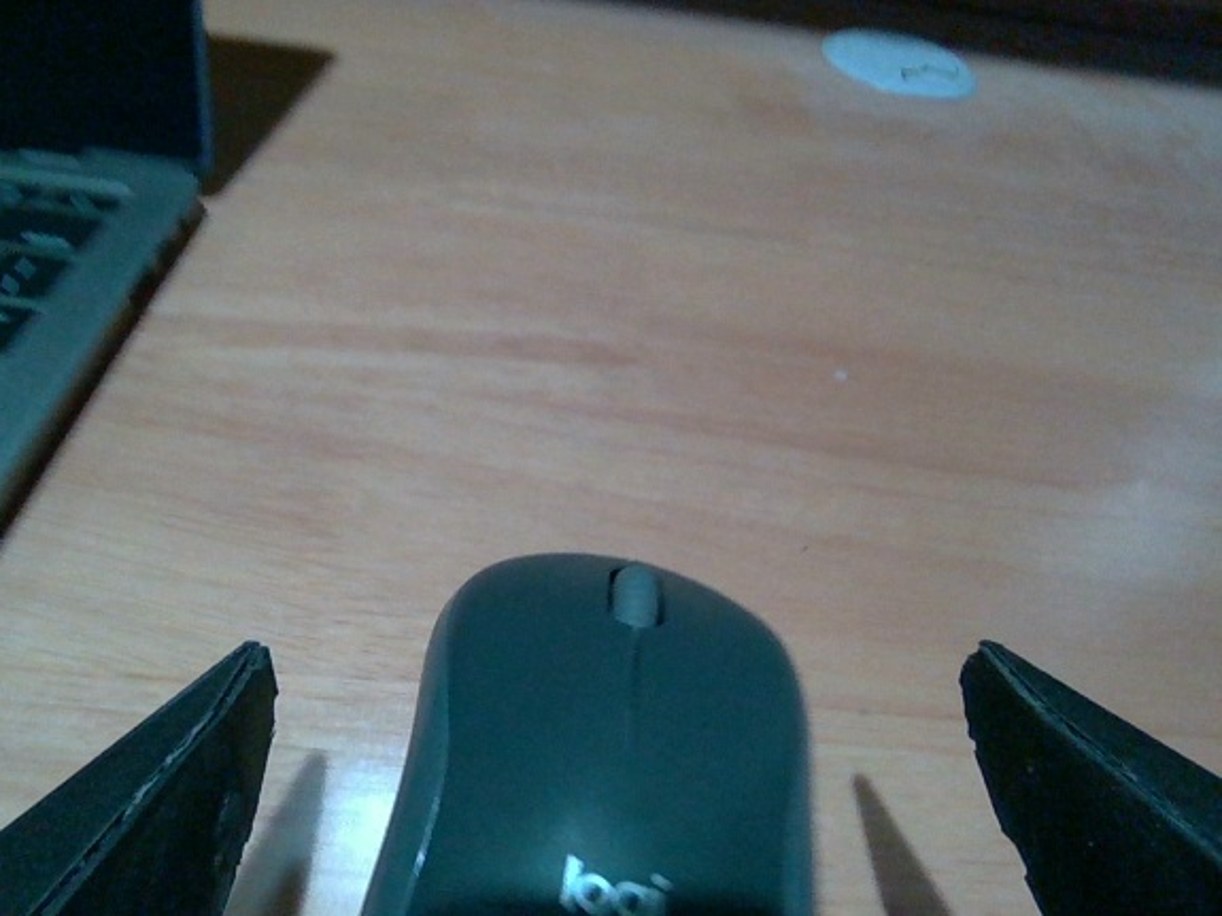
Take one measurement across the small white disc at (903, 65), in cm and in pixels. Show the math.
Real size ≈ 7.2 cm
Opposite edges: (824, 51), (974, 79)
Size in the image = √((974 - 824)² + (79 - 51)²) = 153 px
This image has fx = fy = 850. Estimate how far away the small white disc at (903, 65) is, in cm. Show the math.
Depth = focal length · real size / size in the image = 850 · 7.2 / 153 = 40.0 cm
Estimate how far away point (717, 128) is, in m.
0.326
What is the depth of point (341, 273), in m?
0.229
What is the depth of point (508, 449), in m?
0.187
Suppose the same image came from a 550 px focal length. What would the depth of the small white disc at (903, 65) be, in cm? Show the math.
Depth = focal length · real size / size in the image = 550 · 7.2 / 153 = 25.9 cm
